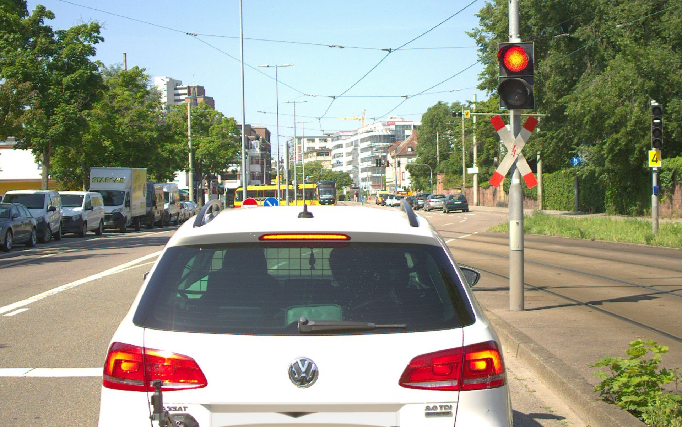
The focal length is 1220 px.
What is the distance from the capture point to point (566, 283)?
18095 millimetres

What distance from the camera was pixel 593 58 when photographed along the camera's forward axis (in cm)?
5707

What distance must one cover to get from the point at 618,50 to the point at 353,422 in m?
52.6

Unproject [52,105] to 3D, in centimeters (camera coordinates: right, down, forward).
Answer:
(-1287, -464, 5469)

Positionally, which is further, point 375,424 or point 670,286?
point 670,286

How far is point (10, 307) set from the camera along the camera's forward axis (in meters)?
16.4

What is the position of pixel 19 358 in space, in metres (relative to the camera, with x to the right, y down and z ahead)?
(-2.96, 1.37, 11.28)

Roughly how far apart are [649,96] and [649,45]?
2.10 metres

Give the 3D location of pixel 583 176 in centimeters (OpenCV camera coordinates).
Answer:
(1407, -185, 6991)

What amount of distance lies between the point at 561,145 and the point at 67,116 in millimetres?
23598

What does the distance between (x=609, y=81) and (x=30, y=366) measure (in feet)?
148

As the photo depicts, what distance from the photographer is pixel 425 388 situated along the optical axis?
4.49 metres

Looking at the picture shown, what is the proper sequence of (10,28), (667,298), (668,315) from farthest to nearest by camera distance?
(10,28), (667,298), (668,315)

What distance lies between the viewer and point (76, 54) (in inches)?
2168

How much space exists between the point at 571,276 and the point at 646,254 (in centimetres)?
678

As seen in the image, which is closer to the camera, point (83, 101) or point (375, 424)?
point (375, 424)

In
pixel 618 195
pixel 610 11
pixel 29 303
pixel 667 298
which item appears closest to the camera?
pixel 667 298

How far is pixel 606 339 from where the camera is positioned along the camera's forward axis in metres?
11.1

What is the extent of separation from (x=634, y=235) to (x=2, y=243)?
747 inches

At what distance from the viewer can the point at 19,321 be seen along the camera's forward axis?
576 inches

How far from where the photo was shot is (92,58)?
56.1 metres

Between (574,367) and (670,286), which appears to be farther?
(670,286)

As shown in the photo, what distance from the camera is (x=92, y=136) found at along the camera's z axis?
55.5 meters
